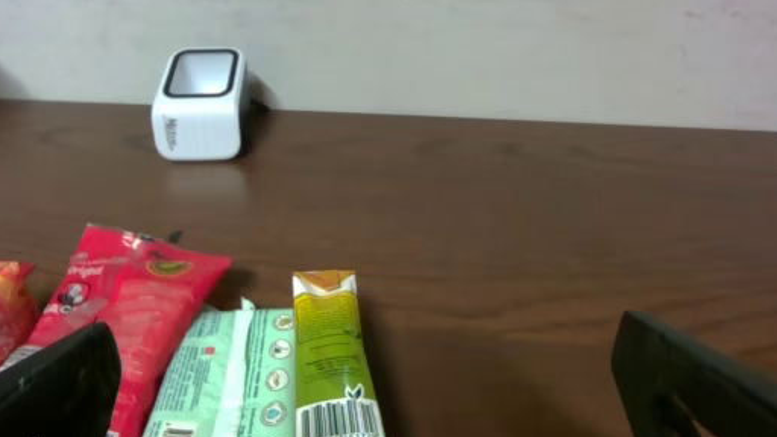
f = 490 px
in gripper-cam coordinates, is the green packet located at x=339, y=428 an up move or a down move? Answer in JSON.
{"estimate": "down"}

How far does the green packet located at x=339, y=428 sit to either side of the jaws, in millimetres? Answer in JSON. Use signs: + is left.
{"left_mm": 7}

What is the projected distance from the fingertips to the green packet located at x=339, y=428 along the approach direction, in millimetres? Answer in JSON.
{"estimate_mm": 66}

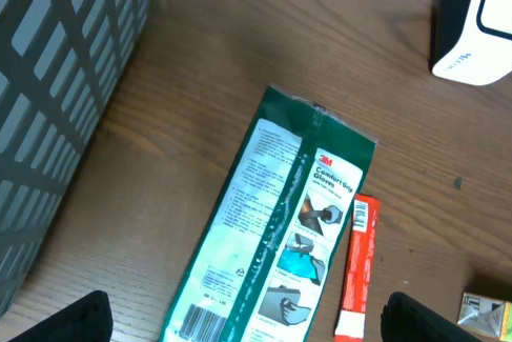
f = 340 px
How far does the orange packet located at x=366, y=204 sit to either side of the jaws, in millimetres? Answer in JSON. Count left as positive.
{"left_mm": -134}

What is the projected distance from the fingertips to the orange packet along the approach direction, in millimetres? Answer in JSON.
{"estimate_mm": 257}

